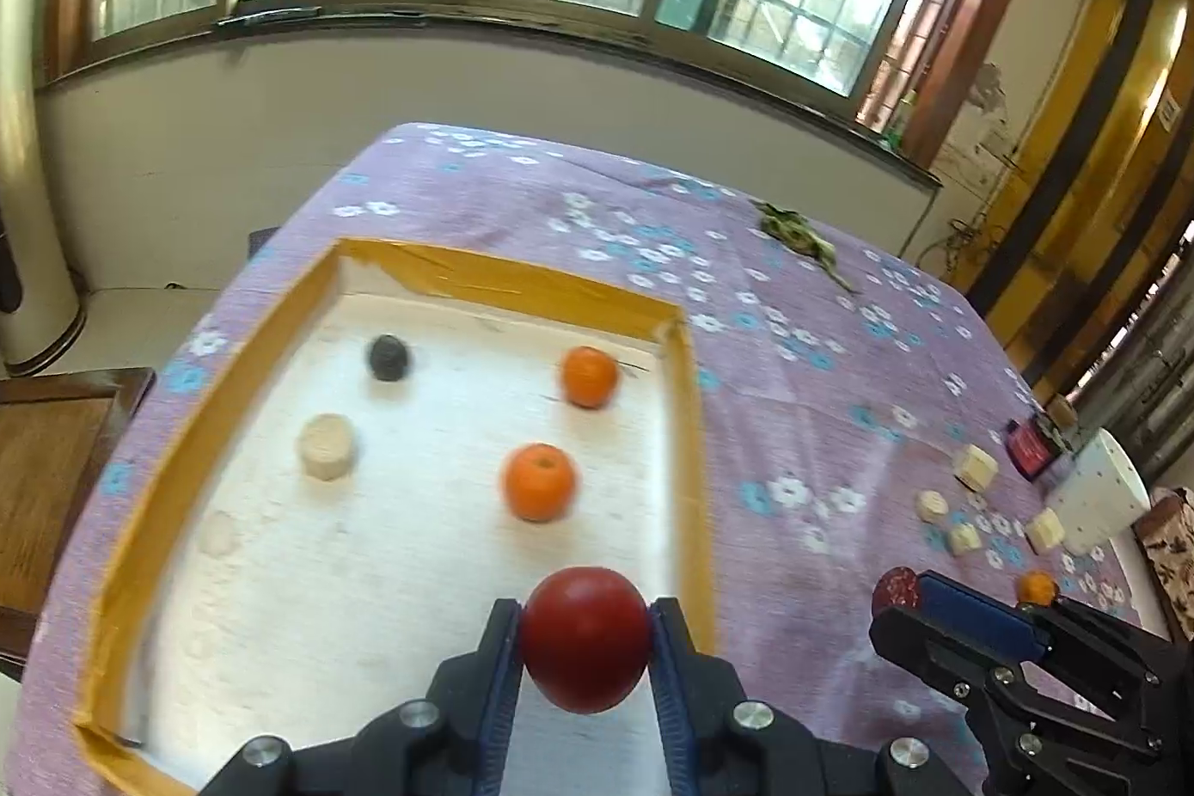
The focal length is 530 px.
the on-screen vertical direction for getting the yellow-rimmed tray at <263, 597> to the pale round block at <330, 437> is up
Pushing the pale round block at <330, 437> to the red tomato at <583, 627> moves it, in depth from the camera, closer
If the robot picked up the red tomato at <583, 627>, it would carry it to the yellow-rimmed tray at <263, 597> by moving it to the left in the frame.
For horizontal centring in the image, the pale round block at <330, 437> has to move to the right.
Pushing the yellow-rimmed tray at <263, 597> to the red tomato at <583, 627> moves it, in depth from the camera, closer
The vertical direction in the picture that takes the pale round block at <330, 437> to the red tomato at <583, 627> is down.
